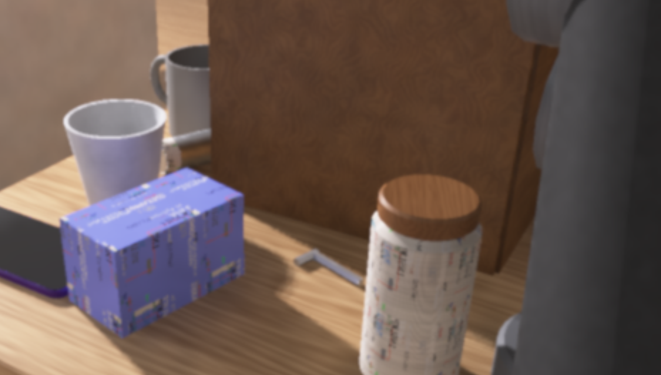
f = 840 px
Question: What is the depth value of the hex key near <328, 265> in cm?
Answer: 67.9 centimetres

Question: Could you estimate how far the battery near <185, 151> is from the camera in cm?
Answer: 81.4 centimetres

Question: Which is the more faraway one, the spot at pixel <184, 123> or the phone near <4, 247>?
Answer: The spot at pixel <184, 123>

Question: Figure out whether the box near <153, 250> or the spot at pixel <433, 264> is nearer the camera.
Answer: The spot at pixel <433, 264>

